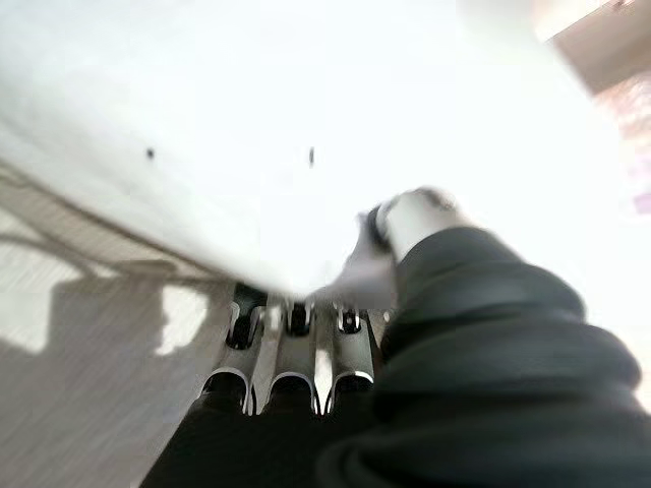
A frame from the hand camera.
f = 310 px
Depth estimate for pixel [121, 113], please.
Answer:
Roughly 10.7 centimetres.
